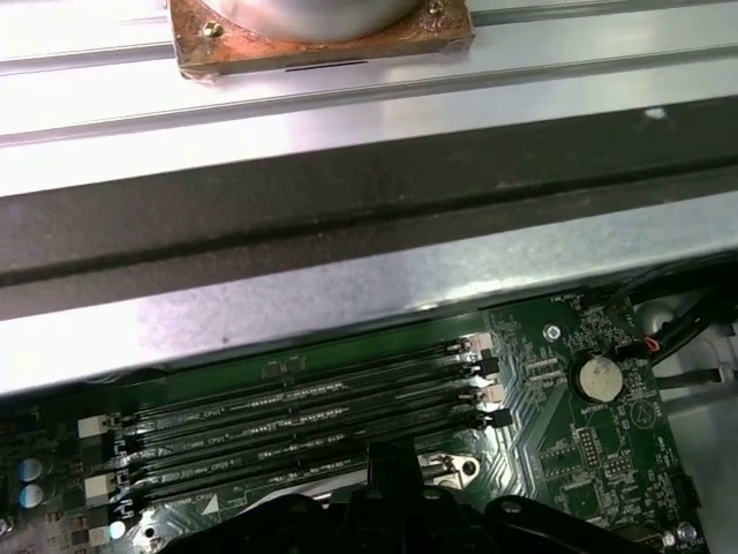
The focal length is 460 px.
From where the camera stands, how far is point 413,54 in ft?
0.820

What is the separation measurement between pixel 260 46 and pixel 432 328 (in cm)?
16.5

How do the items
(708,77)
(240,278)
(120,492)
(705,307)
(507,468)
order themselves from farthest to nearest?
(708,77) → (705,307) → (507,468) → (120,492) → (240,278)

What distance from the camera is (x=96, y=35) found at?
23.0cm

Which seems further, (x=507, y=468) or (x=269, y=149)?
(x=269, y=149)

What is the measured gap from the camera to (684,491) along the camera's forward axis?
0.196 metres

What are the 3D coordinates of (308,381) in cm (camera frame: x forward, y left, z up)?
(18.7, 2.4, -4.1)

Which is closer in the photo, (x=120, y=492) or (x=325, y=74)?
(x=120, y=492)

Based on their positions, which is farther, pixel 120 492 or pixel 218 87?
pixel 218 87

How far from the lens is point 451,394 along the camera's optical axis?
0.626ft

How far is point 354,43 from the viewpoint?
239mm

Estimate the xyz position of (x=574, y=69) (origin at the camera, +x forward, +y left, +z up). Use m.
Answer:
(0.260, -0.119, 0.122)

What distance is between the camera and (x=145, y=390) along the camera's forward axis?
179 millimetres

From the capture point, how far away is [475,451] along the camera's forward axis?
0.191 m

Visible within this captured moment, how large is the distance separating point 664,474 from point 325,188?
0.737ft

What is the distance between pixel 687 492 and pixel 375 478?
0.520 ft

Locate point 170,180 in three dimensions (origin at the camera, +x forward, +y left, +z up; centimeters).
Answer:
(4.4, 1.9, 1.0)

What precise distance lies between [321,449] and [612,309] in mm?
146

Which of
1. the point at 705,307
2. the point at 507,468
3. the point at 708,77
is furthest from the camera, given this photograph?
the point at 708,77

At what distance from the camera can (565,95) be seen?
256mm

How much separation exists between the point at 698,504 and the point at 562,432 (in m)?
0.064

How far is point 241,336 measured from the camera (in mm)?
44

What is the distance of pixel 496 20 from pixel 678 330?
0.196 metres
